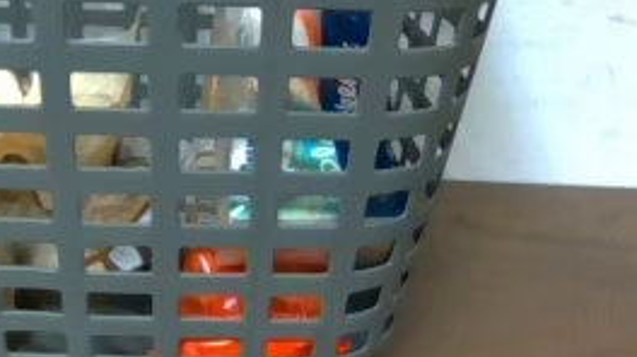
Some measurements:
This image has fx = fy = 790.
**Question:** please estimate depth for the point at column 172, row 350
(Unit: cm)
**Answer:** ~32.0cm.

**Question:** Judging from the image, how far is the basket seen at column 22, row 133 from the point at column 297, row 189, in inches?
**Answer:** ~4.0in.

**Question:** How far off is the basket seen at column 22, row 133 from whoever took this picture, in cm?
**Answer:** ~27.6cm.

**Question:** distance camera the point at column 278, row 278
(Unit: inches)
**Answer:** ~12.0in.

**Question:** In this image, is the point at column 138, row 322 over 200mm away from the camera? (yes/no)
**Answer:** Yes.

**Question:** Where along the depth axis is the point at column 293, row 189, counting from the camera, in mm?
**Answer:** ~285mm.

